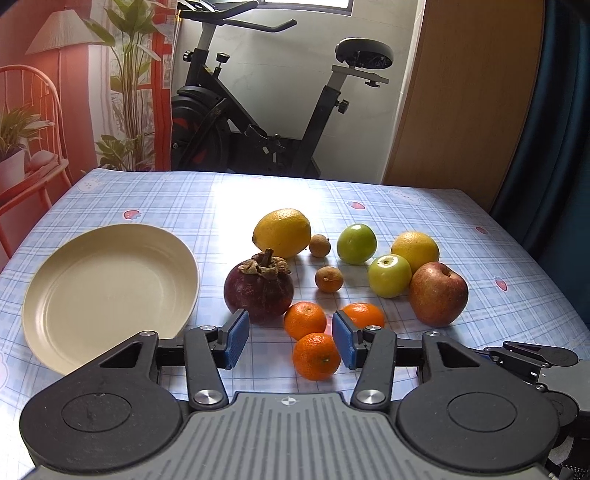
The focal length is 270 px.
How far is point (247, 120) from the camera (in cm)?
85.5
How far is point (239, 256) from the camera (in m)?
0.284
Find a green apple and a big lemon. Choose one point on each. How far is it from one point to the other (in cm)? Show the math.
Green apple: pixel (390, 272), depth ≈ 23.7 cm
Big lemon: pixel (283, 230), depth ≈ 25.8 cm
Difference across the image ≈ 10.4 cm
Depth difference = 25.8 - 23.7 = 2.1 cm
Total distance = √(difference across the image² + depth difference²) = √(10.4² + 2.1²) = 10.6 cm
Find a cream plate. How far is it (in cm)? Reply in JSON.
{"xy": [115, 282], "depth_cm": 23.1}
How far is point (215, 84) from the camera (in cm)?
81.2
